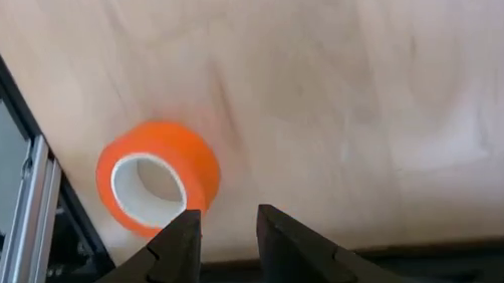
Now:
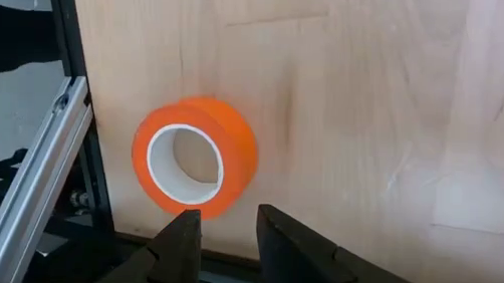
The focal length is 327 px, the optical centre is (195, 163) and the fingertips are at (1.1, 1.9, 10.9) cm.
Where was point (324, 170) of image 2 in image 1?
[281, 156]
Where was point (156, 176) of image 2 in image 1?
[128, 208]
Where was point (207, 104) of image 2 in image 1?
[152, 127]
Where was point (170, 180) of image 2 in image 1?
[144, 208]
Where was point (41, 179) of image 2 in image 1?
[27, 237]
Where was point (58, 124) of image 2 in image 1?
[29, 187]
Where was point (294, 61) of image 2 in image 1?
[215, 61]
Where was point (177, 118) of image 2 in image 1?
[127, 150]
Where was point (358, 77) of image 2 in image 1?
[276, 59]
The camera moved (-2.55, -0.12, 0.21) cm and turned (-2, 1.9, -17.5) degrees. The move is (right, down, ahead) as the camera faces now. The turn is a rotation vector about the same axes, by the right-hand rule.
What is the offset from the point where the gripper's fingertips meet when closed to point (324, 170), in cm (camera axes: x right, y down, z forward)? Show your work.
Same point in image 1: (281, 156)
Lens distortion: small
Without the rotation = (281, 156) rotated by (2, -1.9, 17.5) degrees = (270, 169)
Disparity in x = 270 - 324 = -54 px
Pixels from centre = 270 - 195 = 75 px
Depth = (focal length · move right - pixels from centre · move ahead) / disparity = (327 · (-2.55) - 75 · 0.21) / (-54) = (-833.85 - 15.75) / (-54) = -849.6 / (-54) = 15.7 cm
Right of the camera = (x - centre x) · depth / focal length = (324 - 195) · 15.7 / 327 = 6.2 cm
Down from the camera = (y - centre y) · depth / focal length = (170 - 163) · 15.7 / 327 = 0.3 cm
Offset = (right, down, depth) - fingertips = (6.2, 0.3, 15.7) - (1.1, 1.9, 10.9) = (5.1, -1.6, 4.8) cm
Is that point where the fingertips would close? no
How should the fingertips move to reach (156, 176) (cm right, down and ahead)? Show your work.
Same point in image 1: (128, 208)
Lens distortion: small
Without the rotation = (128, 208) rotated by (2, -1.9, 17.5) degrees = (108, 173)
Disparity in x = 108 - 156 = -48 px
Pixels from centre = 108 - 195 = -87 px
Depth = (focal length · move right - pixels from centre · move ahead) / disparity = (327 · (-2.55) - (-87) · 0.21) / (-48) = (-833.85 - (-18.27)) / (-48) = -815.58 / (-48) = 17.0 cm
Right of the camera = (x - centre x) · depth / focal length = (156 - 195) · 17.0 / 327 = -2.0 cm
Down from the camera = (y - centre y) · depth / focal length = (176 - 163) · 17.0 / 327 = 0.7 cm
Offset = (right, down, depth) - fingertips = (-2.0, 0.7, 17.0) - (1.1, 1.9, 10.9) = (-3.1, -1.2, 6.1) cm
Is that point where the fingertips would close? no
